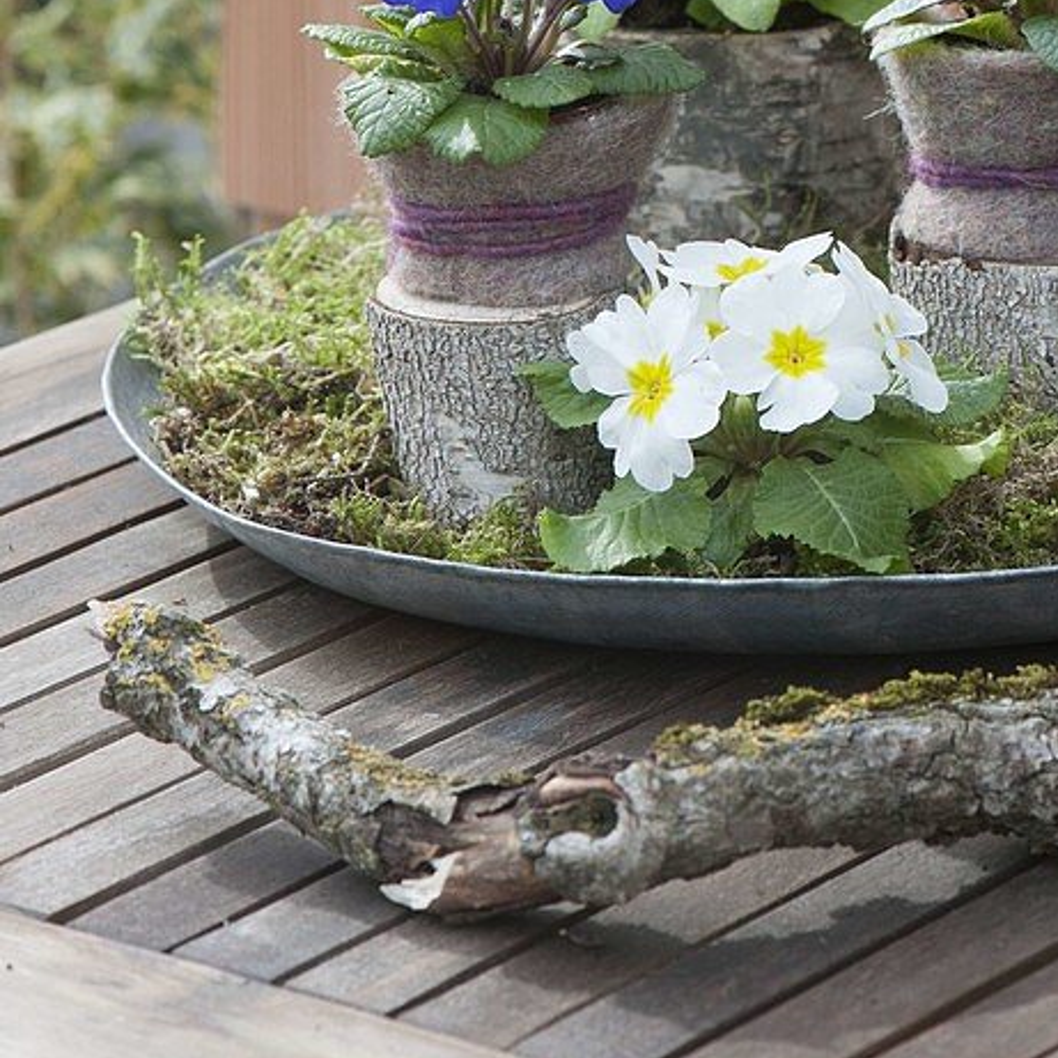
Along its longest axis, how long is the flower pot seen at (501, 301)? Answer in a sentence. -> The longest visible dimension of the flower pot seen at (501, 301) is 0.4 ft.
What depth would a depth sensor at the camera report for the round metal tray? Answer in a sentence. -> The depth at the round metal tray is 4.5 ft.
